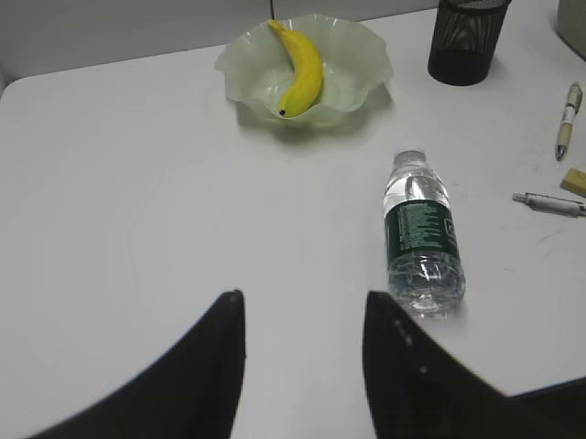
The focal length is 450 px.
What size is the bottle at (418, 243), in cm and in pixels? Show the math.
Real span ≈ 15.8 cm
Edges: (399, 152), (433, 314)
Span in the image = √((433 − 399)² + (314 − 152)²) = 166 px
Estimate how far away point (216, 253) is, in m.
0.432
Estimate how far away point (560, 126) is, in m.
0.508
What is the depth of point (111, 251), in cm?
44.3
